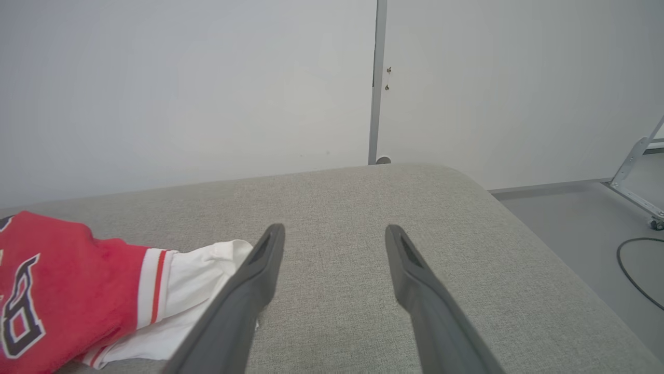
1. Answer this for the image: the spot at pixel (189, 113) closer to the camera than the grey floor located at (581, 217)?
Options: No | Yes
Yes
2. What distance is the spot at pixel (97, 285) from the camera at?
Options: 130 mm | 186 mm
186 mm
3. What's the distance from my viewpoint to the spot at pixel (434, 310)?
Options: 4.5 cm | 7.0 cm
7.0 cm
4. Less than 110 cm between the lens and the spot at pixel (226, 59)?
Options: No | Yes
Yes
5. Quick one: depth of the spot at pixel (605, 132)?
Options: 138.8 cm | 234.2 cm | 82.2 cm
82.2 cm
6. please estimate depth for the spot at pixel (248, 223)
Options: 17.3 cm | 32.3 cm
32.3 cm
